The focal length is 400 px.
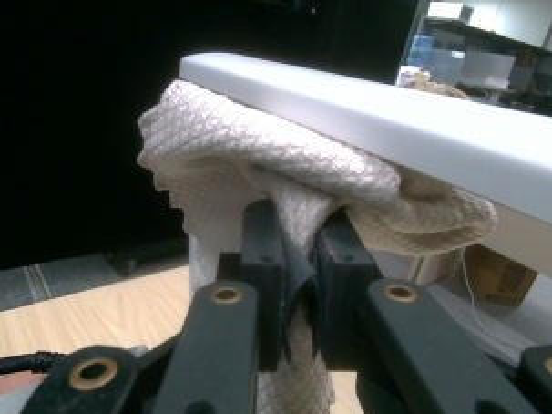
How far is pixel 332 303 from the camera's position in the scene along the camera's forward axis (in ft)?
0.25

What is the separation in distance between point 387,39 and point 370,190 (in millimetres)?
1371

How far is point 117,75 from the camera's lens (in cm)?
109.5

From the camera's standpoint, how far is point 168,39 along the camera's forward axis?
44.25 inches

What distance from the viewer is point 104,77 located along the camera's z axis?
107.8 centimetres

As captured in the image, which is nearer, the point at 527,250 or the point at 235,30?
the point at 235,30

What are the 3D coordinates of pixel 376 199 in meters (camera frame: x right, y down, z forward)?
(0.023, -0.002, 0.092)

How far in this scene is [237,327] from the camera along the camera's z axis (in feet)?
0.20

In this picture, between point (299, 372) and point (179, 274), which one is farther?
point (179, 274)

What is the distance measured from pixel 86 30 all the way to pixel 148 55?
174 millimetres

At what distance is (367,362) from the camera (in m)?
0.07

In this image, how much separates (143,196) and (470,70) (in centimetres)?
385.1

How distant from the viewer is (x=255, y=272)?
7.6cm

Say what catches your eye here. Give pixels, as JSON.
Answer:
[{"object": "white textured cloth", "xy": [252, 157]}]

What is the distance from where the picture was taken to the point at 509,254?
5.094 feet

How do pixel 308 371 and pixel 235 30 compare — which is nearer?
pixel 308 371

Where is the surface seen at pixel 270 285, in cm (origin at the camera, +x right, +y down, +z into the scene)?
(-0.1, 1.5, 7.6)

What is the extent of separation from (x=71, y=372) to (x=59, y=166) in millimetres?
1232
